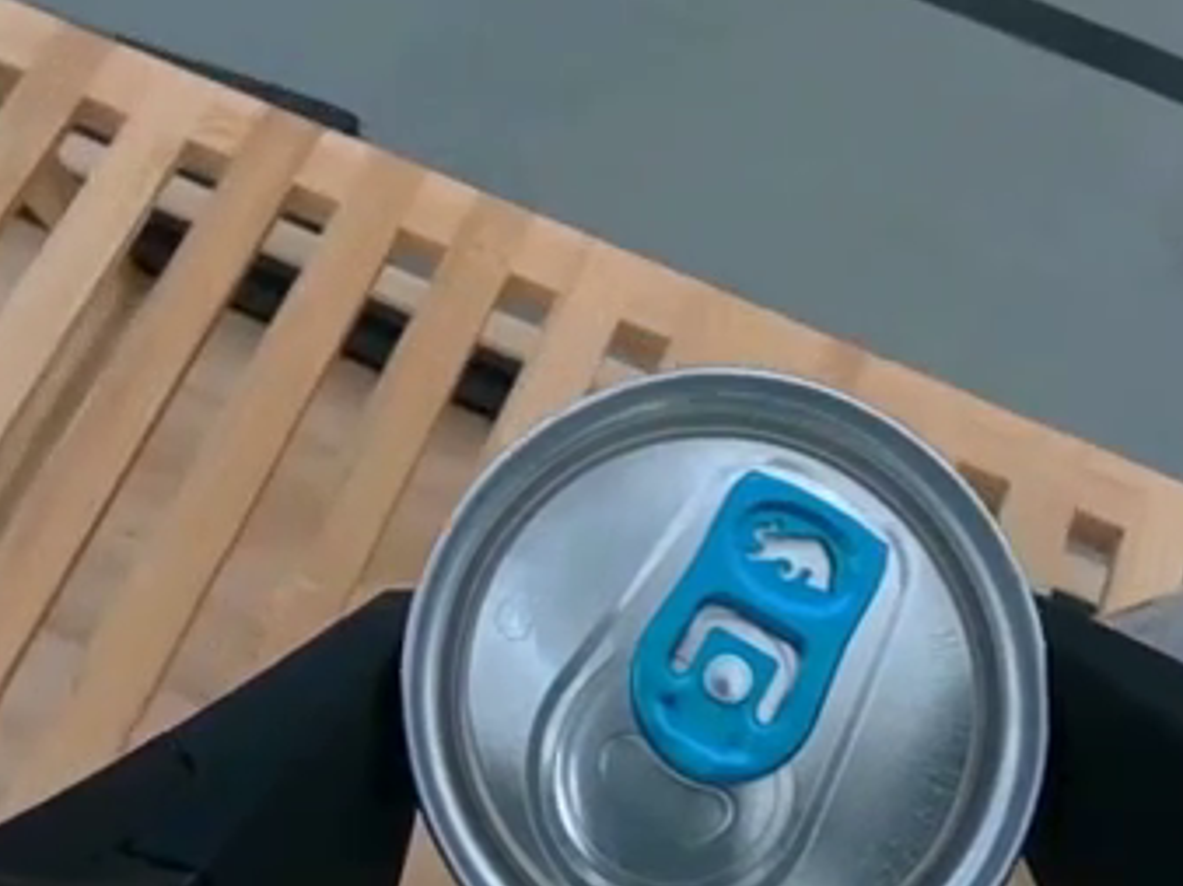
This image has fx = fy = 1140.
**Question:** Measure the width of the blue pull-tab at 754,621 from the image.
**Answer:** about 0.015 m

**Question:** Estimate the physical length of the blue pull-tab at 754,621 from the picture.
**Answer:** about 0.025 m

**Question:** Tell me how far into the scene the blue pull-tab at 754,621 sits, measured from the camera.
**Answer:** about 0.092 m

